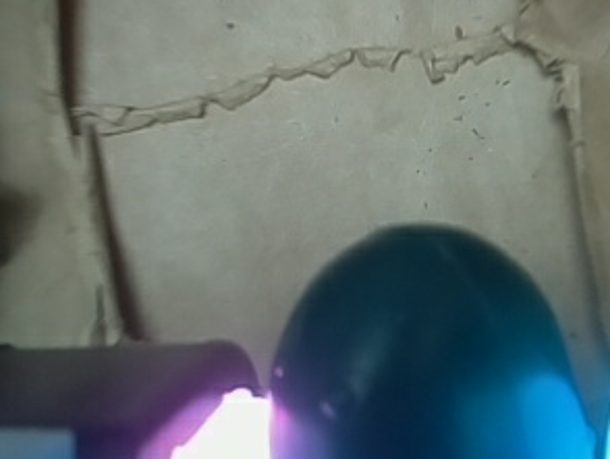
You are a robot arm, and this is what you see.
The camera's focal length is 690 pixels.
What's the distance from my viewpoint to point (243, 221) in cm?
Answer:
15.6
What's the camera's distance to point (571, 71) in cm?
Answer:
14.3
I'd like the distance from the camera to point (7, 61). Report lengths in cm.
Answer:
15.3
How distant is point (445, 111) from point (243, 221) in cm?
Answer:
5.1
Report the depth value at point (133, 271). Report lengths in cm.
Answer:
15.8
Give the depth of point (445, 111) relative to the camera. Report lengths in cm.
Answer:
15.1
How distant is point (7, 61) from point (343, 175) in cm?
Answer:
7.7
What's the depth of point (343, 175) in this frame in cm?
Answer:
15.4
